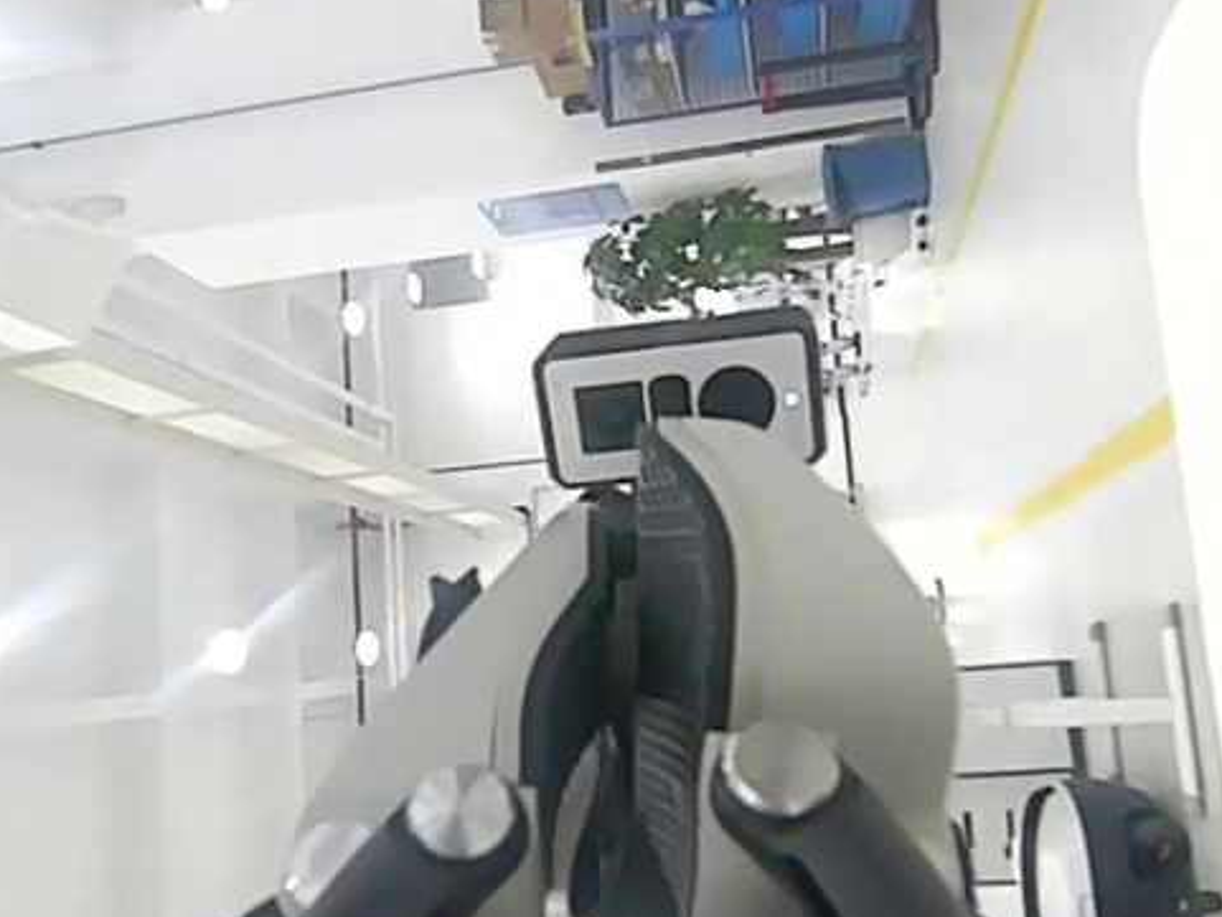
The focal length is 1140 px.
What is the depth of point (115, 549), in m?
5.78
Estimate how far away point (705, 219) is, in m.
5.97
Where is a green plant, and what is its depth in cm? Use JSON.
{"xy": [715, 245], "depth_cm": 600.0}
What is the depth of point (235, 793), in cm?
604.0
